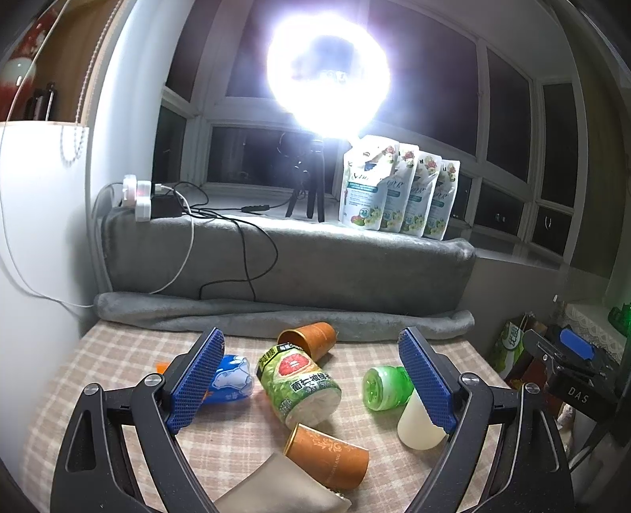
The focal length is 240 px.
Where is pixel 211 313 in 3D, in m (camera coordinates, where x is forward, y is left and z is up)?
(0.412, 0.191, -0.103)

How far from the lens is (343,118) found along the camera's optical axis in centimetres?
45.8

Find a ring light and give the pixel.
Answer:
[328, 74]

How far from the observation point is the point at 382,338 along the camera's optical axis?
17.95 inches

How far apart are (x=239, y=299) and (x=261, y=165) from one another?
85.4cm

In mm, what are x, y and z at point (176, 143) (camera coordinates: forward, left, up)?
(866, 611, 502)

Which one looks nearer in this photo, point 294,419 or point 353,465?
point 353,465

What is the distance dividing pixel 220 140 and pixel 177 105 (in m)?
0.36

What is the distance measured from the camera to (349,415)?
11.26 inches

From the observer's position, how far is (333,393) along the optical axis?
0.831 ft

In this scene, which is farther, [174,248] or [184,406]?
[174,248]

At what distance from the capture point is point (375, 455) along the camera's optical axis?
0.727ft

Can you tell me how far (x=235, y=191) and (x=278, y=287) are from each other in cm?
79.3

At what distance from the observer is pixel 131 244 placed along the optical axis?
37.4 cm

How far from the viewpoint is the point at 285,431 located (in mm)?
251

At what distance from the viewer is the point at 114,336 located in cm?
31.7

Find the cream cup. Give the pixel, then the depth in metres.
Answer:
(418, 425), 0.219 metres

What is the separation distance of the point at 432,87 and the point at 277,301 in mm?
1433

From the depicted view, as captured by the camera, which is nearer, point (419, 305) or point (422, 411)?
point (422, 411)

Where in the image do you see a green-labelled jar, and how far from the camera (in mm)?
(299, 386), 240 mm
